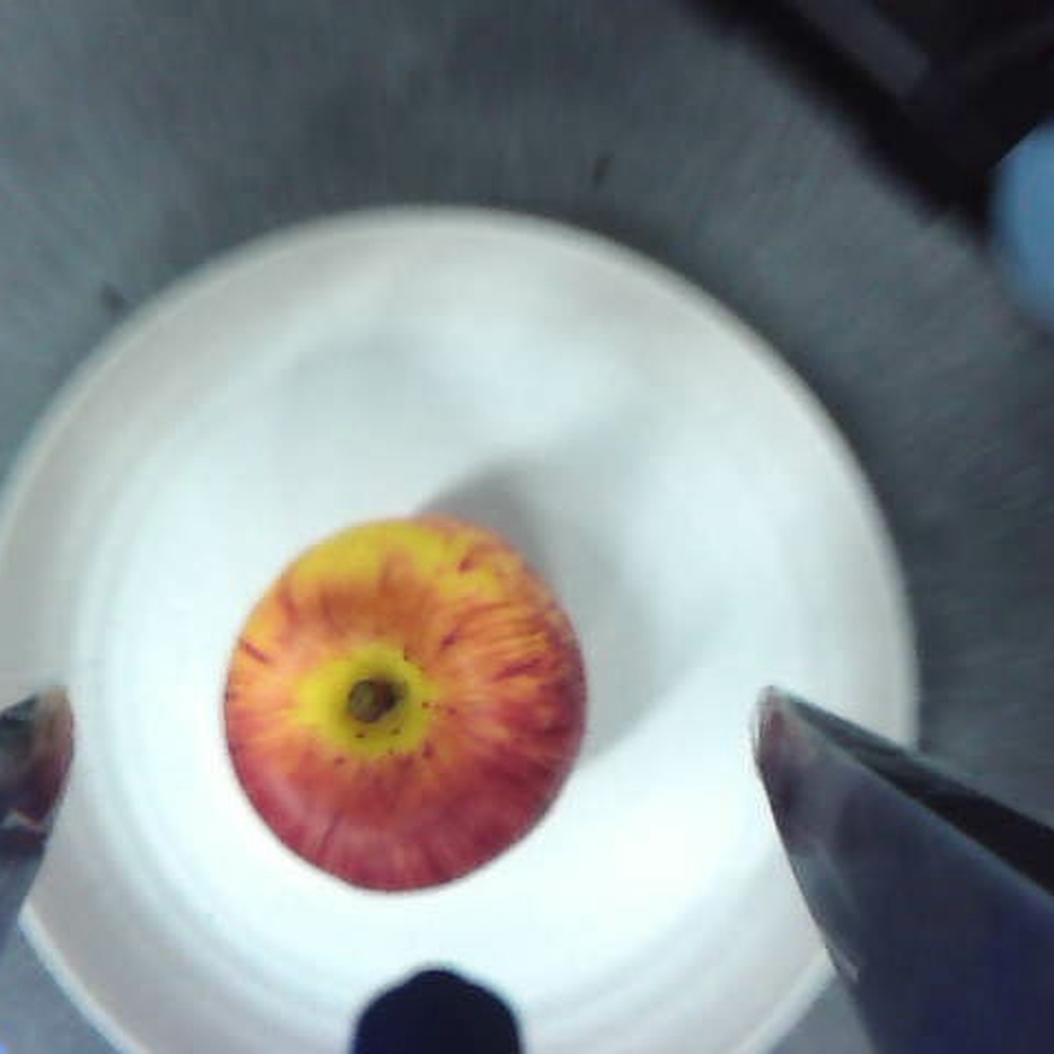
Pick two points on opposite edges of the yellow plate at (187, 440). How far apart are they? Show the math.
Actual size ≈ 16.9 cm
Edges: (439, 211), (439, 962)
Size in the image = 962 − 211 = 751 px
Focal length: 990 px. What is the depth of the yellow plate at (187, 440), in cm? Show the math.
Distance from the camera = focal length × actual size / size in the image = 990 × 16.9 / 751 = 22.3 cm
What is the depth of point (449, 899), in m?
0.229
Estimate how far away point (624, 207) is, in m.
0.233
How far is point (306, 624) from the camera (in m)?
0.174
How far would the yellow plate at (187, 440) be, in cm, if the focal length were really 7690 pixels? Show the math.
Distance from the camera = focal length × actual size / size in the image = 7690 × 16.9 / 751 = 173.1 cm
